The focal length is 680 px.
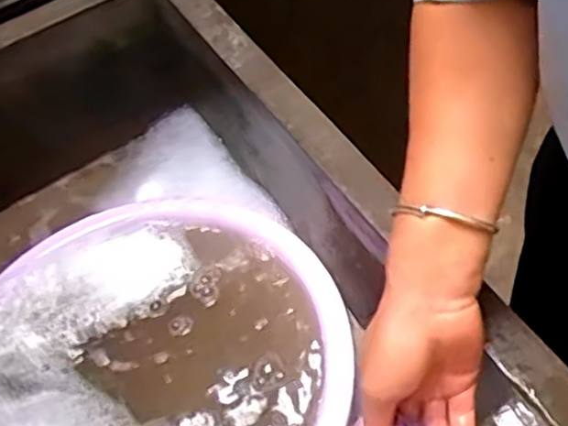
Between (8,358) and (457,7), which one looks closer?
(457,7)

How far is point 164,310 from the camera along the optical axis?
0.638 metres

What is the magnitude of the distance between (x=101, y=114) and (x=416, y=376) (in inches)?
22.06

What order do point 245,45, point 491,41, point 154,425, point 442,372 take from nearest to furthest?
1. point 491,41
2. point 442,372
3. point 154,425
4. point 245,45

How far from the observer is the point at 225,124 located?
0.779 metres

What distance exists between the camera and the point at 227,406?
58.2 centimetres

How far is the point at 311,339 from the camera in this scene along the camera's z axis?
0.597 meters

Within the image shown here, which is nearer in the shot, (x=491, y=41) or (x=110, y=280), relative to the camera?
(x=491, y=41)

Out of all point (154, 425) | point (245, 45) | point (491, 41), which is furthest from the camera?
point (245, 45)

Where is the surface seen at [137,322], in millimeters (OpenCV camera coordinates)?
(-130, 97, 640)

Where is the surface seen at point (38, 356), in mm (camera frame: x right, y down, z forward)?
(-211, 123, 629)

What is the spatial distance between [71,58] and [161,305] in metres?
0.295

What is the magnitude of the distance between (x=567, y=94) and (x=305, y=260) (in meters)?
0.345

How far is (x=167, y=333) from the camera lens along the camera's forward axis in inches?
24.73

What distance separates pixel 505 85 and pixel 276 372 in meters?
0.325

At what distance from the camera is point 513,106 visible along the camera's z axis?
0.374 m

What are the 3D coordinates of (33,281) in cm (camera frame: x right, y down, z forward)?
(-22.9, 6.2, 66.4)

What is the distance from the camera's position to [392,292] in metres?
0.406

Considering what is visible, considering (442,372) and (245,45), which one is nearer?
(442,372)

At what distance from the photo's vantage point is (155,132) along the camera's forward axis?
2.937 ft

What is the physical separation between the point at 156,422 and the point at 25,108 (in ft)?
1.257

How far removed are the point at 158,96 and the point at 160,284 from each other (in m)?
0.291

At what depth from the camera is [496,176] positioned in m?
0.387
